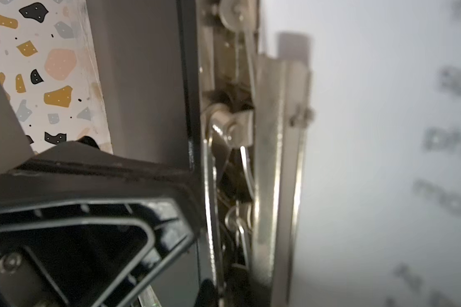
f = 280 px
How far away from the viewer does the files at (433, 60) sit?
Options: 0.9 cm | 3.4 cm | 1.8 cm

3.4 cm

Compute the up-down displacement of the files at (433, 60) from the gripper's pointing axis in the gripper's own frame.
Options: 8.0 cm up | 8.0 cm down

8.0 cm up

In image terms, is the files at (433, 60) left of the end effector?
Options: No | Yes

No

